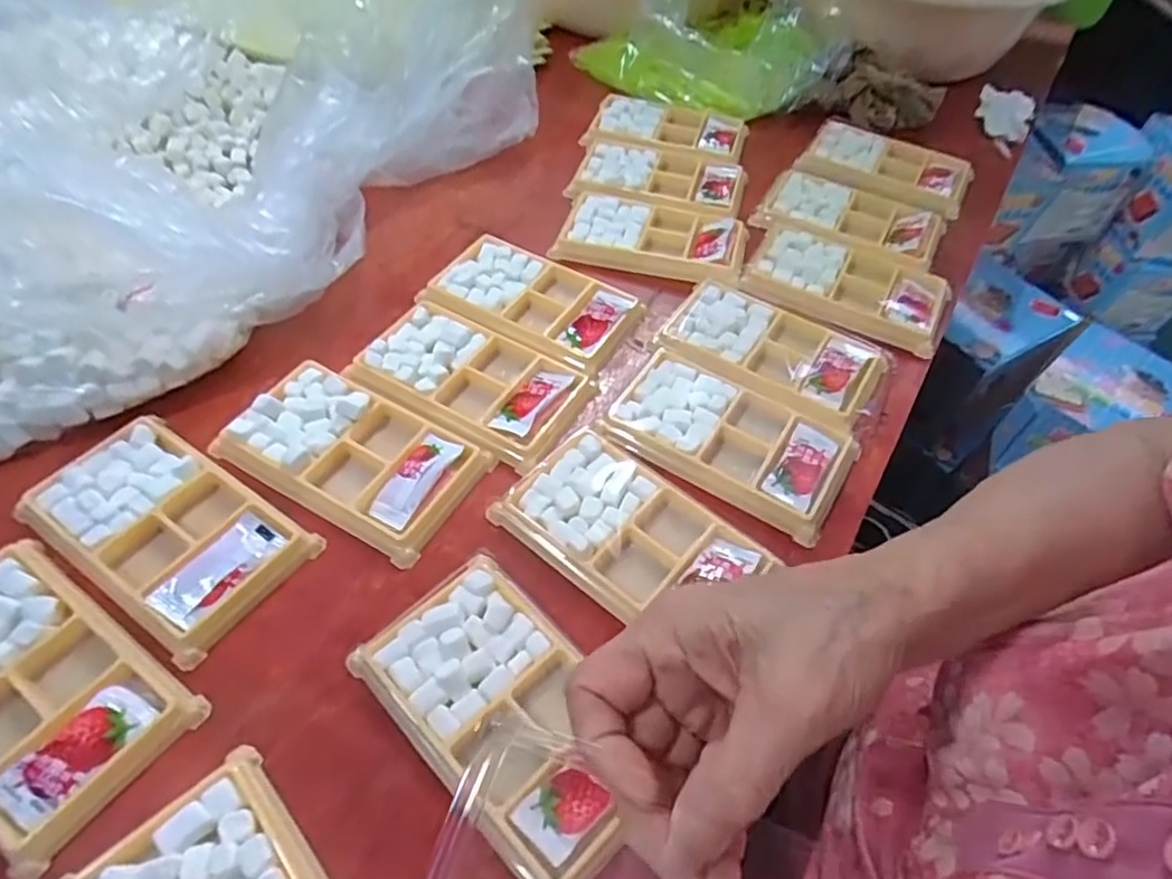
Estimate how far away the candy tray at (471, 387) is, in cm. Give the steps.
Edges: (384, 331), (564, 433)
True size ≈ 12.5 cm
Size in the image = sqrt((564 - 384)^2 + (433 - 331)^2) = 207 px
Focal length ≈ 690 px
Distance from the camera = focal length * true size / size in the image = 690 * 12.5 / 207 = 41.7 cm
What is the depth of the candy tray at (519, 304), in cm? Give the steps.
Edges: (453, 260), (622, 341)
True size ≈ 12.6 cm
Size in the image = sqrt((622 - 453)^2 + (341 - 260)^2) = 187 px
Distance from the camera = focal length * true size / size in the image = 690 * 12.6 / 187 = 46.5 cm
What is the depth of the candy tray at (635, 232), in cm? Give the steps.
Edges: (563, 225), (744, 256)
True size ≈ 13.7 cm
Size in the image = sqrt((744 - 563)^2 + (256 - 225)^2) = 184 px
Distance from the camera = focal length * true size / size in the image = 690 * 13.7 / 184 = 51.4 cm
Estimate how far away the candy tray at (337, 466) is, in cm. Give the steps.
Edges: (257, 396), (451, 514)
True size ≈ 12.4 cm
Size in the image = sqrt((451 - 257)^2 + (514 - 396)^2) = 227 px
Distance from the camera = focal length * true size / size in the image = 690 * 12.4 / 227 = 37.7 cm
